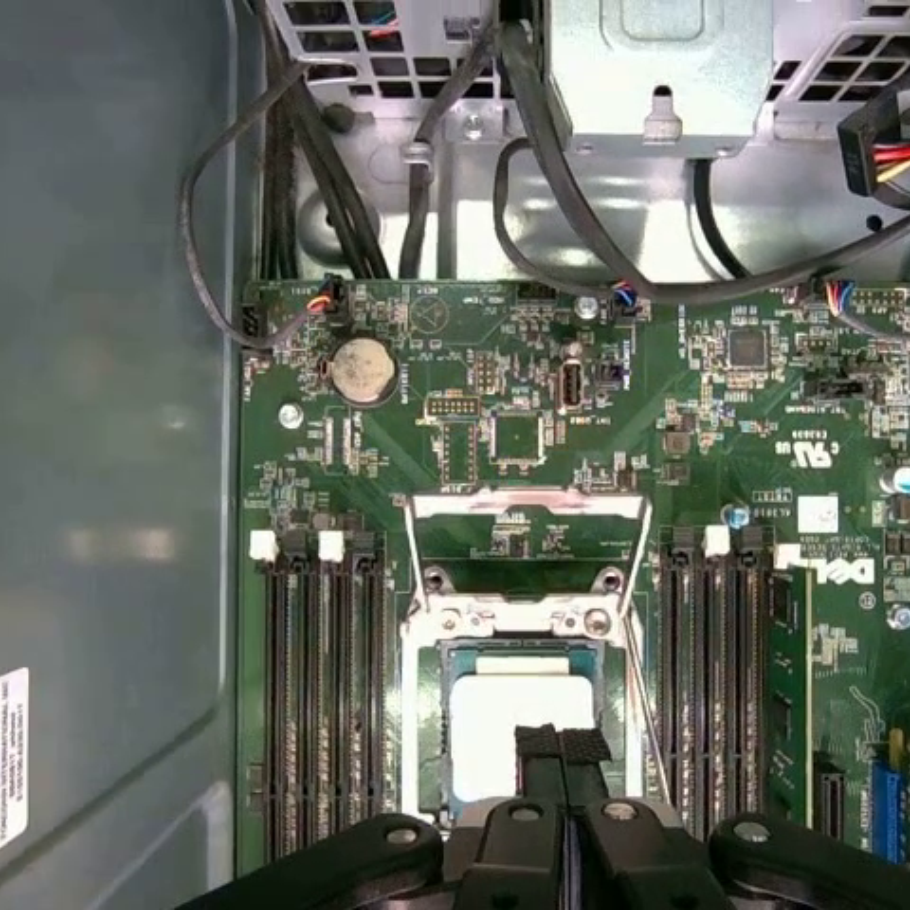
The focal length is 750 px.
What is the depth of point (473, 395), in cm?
24.0
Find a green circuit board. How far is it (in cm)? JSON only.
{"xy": [749, 406], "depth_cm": 24.0}
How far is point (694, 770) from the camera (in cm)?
23.5
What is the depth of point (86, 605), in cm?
15.7
